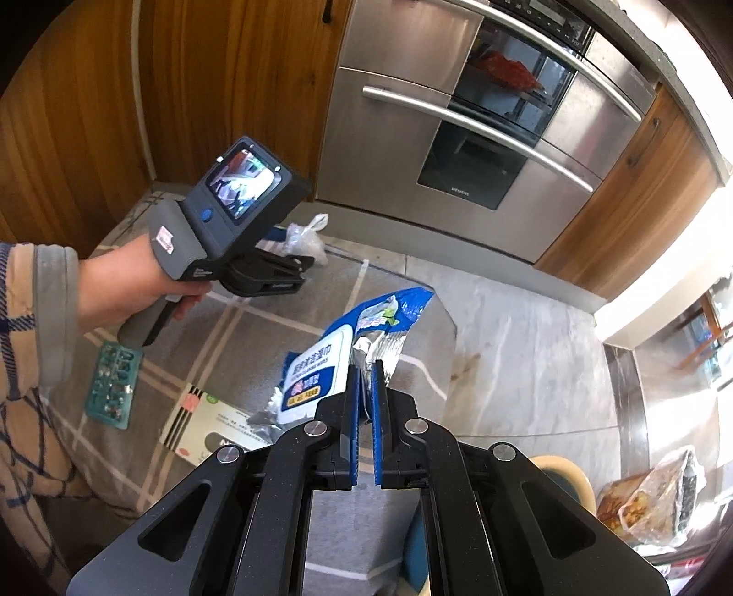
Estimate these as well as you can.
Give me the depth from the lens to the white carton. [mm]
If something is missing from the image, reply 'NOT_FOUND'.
211mm
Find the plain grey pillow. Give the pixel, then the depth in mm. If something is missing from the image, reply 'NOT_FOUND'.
NOT_FOUND
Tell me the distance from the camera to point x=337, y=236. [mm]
703mm
